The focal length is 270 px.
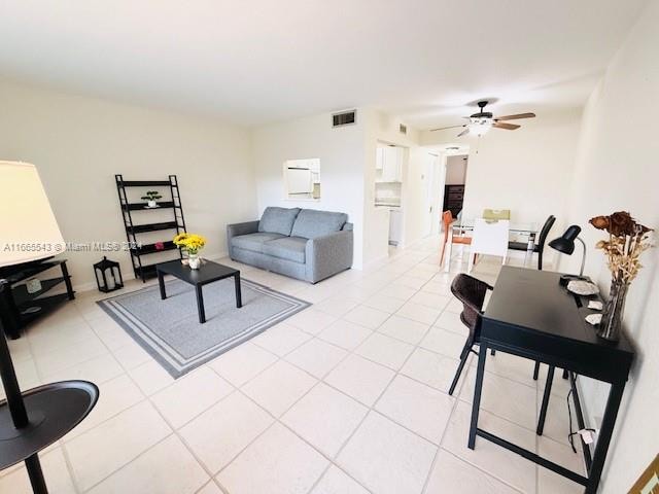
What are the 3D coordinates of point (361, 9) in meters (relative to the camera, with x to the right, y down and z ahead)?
(0.20, -1.48, 1.68)

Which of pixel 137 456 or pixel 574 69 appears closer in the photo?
pixel 137 456

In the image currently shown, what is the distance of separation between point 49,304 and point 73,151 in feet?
5.94

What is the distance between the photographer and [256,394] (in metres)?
1.80

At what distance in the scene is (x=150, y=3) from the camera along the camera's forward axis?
64.0 inches

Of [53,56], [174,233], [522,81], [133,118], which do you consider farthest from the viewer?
[174,233]

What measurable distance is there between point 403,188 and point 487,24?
3463 millimetres

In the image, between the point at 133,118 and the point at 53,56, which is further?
the point at 133,118

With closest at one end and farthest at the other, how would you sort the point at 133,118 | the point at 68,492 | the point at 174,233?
1. the point at 68,492
2. the point at 133,118
3. the point at 174,233

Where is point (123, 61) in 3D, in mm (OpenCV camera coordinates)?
(-1803, -1623, 2365)

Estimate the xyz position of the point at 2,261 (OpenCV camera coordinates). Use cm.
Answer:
(-83, 4, 69)

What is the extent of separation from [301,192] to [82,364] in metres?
4.36

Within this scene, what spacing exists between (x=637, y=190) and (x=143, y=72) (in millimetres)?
3822

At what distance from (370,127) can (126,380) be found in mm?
3880

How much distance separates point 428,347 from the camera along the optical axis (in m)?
2.29

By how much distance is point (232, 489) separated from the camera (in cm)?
125

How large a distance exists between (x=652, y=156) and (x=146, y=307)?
4.06m

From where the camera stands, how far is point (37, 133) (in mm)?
3012

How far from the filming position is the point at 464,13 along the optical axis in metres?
1.71

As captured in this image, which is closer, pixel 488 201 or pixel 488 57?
pixel 488 57

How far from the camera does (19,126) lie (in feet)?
9.50

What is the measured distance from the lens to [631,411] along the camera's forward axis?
1.03 m

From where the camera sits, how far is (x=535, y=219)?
4.61m
